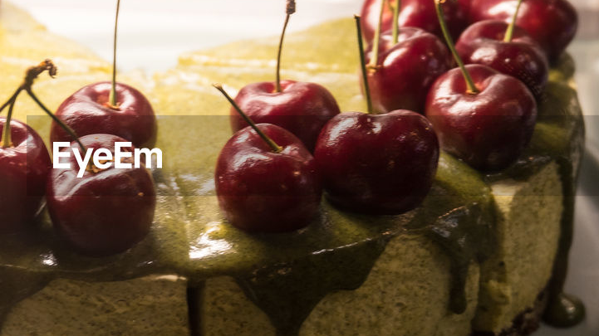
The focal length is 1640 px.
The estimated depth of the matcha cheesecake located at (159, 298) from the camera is 43.1 centimeters.
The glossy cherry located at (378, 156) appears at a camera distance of 43.5 centimeters.
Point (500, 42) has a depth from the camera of 49.2 centimeters.
